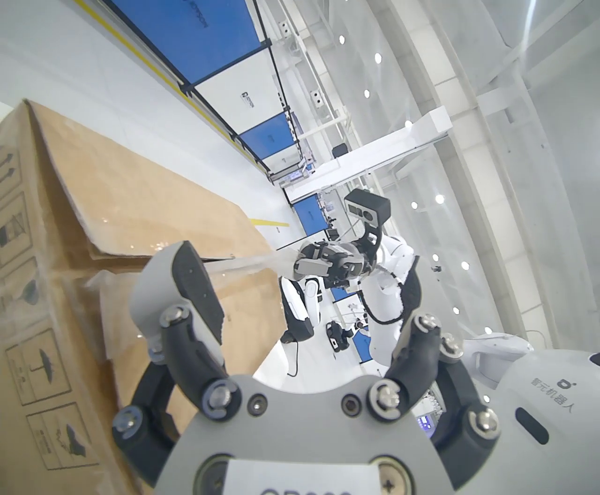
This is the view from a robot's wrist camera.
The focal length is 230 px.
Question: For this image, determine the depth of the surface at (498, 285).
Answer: Approximately 192.0 inches.

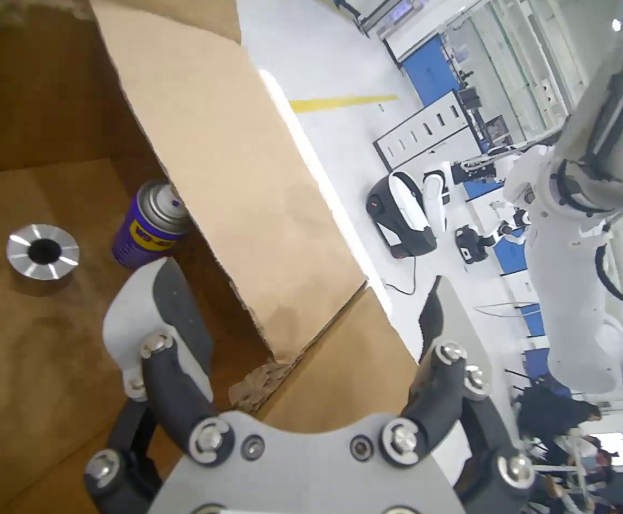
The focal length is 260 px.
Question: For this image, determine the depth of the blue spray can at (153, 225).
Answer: Approximately 6.9 inches.

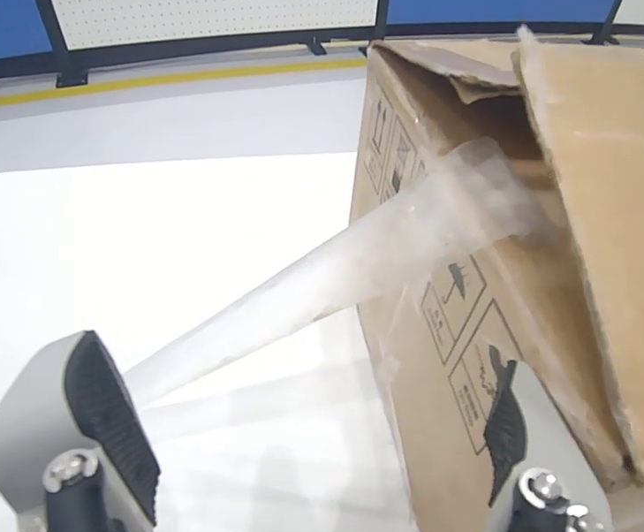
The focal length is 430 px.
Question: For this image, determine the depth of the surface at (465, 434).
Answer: Approximately 6.1 inches.

